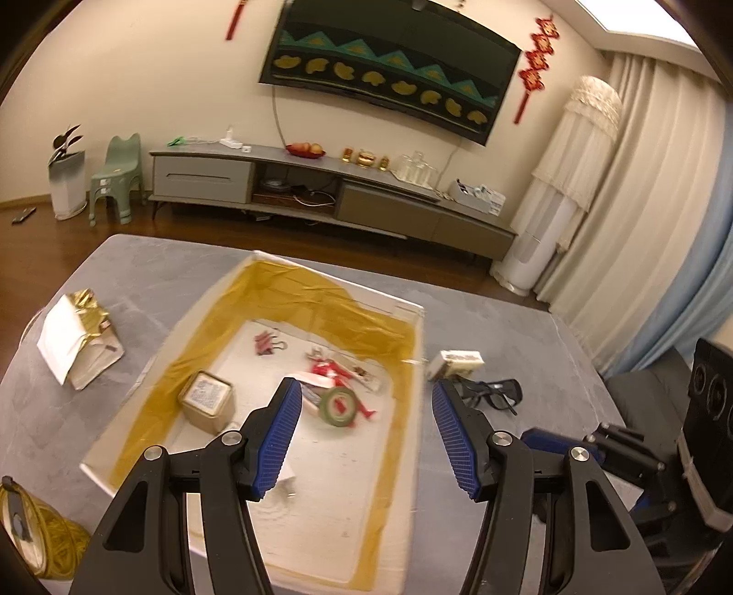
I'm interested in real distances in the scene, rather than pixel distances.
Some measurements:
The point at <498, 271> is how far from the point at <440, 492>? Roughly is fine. About 1897mm.
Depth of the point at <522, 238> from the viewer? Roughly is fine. Its depth is about 1677mm.
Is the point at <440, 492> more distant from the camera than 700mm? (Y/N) N
